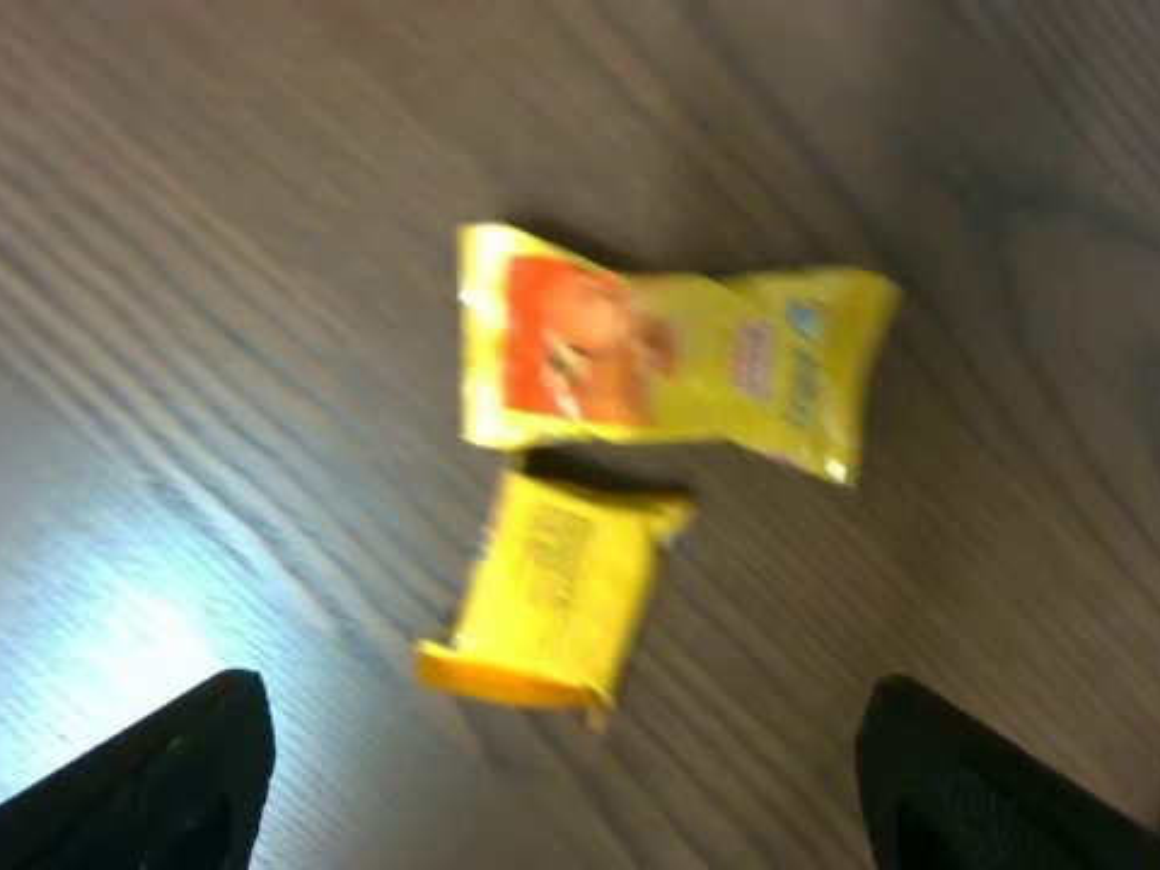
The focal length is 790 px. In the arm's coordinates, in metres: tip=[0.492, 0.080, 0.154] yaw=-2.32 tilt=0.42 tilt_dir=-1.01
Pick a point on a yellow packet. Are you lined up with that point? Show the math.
Yellow packet: pixel (566, 566)
Where the gripper would land: (500, 525)
Error right in the picture ≈ 0.020 m
Error up in the picture ≈ -0.013 m
Picture right, in the arm's axes = (cos(yaw), sin(yaw)) = (cos(-2.32), sin(-2.32)) = (-0.681, -0.732)
Picture up, in the arm's axes = (-sin(yaw), cos(yaw)) = (0.732, -0.681)
Move = error right × picture right + error up × picture up = 0.020 × (-0.681, -0.732) + (-0.013) × (0.732, -0.681) = (-0.023, -0.006) m
New position = tip + move = (0.492, 0.080) + (-0.023, -0.006) = (0.469, 0.074) m
Length of the move = √((-0.023)² + (-0.006)²) = 0.024 m
Lined up (within 0.02 m)? 0.024 ≥ 0.02, so no
